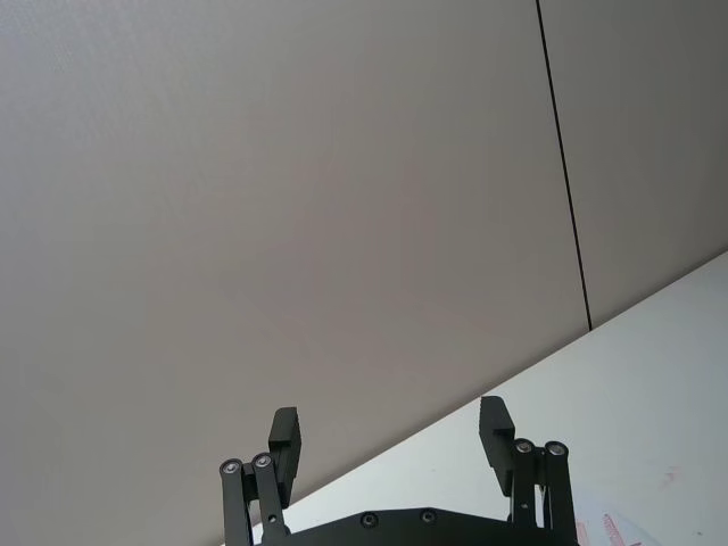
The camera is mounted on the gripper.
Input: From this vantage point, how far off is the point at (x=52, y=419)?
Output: About 33.0 cm
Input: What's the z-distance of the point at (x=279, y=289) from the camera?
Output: About 39.2 cm
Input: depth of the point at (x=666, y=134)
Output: About 59.4 cm
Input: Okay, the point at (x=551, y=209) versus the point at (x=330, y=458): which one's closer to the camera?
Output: The point at (x=330, y=458)
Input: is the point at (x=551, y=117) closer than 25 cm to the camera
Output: No
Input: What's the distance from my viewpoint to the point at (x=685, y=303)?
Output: About 46.5 cm
